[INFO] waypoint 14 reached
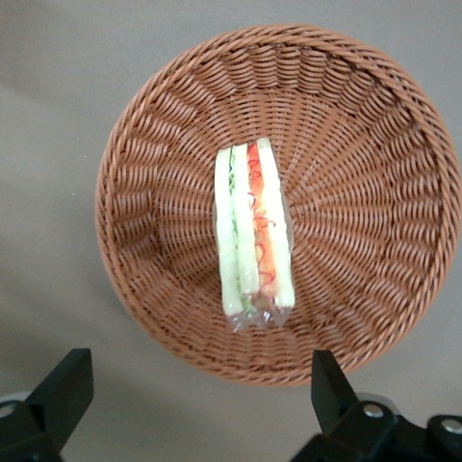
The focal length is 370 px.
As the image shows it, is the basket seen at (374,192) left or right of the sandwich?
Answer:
right
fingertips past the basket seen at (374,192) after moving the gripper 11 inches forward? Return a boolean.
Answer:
true
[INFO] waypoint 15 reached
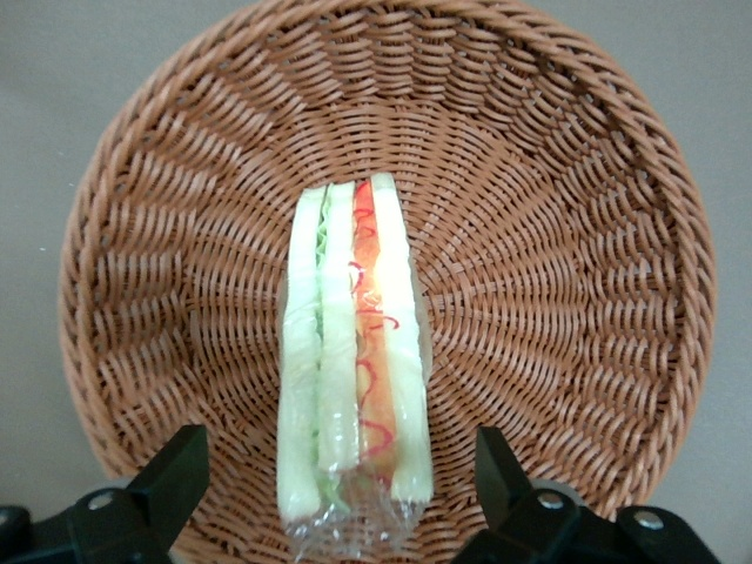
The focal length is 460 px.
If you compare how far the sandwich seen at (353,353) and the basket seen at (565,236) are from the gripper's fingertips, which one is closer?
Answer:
the sandwich
